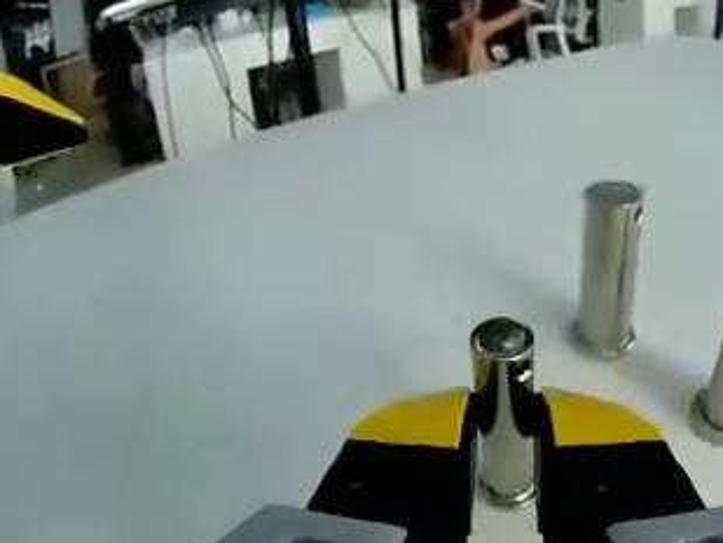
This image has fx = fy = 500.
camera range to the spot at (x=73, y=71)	3.450 metres
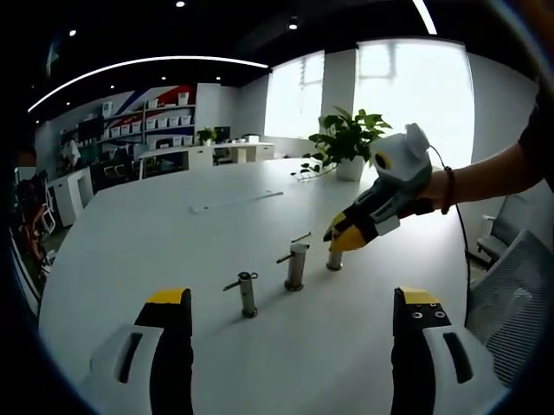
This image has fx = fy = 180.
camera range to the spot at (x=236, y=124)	5.168 metres
